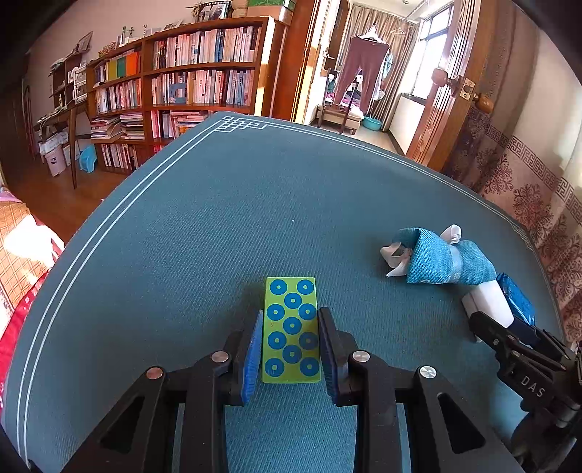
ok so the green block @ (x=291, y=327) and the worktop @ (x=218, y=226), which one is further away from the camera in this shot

The worktop.

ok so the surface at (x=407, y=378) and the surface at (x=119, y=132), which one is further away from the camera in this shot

The surface at (x=119, y=132).

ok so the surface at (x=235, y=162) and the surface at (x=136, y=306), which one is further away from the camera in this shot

The surface at (x=235, y=162).

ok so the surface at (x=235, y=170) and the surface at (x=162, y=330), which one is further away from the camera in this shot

The surface at (x=235, y=170).

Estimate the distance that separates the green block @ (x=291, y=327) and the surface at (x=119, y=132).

Around 1946 mm.

